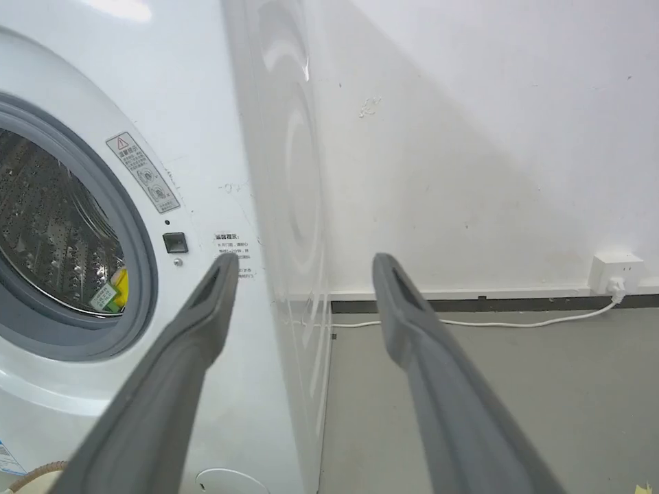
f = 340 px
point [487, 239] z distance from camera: 85 centimeters
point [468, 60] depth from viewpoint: 69 centimeters
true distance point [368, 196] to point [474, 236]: 28 centimeters
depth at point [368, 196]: 83 centimeters
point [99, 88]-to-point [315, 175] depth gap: 43 centimeters
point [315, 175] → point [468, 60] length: 38 centimeters
